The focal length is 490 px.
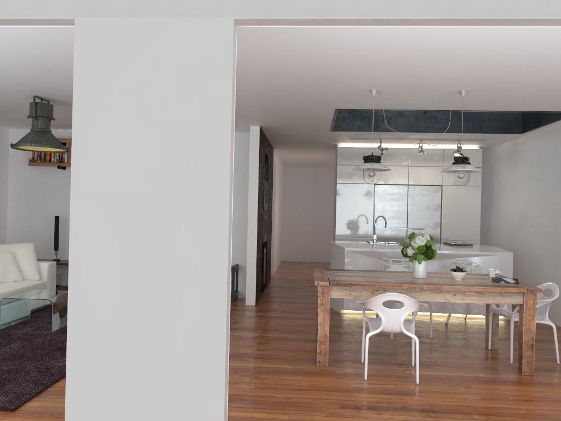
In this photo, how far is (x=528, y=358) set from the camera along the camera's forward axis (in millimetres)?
4097

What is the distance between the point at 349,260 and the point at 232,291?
1.79 m

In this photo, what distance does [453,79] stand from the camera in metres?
4.20

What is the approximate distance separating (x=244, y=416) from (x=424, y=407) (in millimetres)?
1245

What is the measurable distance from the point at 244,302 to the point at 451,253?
2.91 metres

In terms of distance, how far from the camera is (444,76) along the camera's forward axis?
13.5 ft

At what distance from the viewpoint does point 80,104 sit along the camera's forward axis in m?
2.39

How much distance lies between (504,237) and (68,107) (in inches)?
260

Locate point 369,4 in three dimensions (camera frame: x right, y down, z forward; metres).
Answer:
(0.44, -1.02, 2.40)

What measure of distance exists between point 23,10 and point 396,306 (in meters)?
4.88

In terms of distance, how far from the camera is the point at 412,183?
26.8 feet

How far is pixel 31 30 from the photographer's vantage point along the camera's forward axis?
327 centimetres

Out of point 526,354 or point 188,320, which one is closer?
point 188,320

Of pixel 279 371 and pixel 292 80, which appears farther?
pixel 292 80

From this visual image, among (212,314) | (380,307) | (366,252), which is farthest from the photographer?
(366,252)

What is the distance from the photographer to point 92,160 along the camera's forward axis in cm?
239

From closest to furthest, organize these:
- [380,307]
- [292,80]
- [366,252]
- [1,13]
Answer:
[1,13] → [380,307] → [292,80] → [366,252]

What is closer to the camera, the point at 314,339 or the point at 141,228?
the point at 141,228

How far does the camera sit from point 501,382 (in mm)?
3903

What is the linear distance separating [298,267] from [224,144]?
927cm

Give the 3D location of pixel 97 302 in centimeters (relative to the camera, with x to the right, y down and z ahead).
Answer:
(-90, 45, 239)

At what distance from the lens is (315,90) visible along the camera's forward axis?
15.5 ft

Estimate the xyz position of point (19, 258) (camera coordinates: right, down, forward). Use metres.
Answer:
(-3.21, 0.59, 5.98)
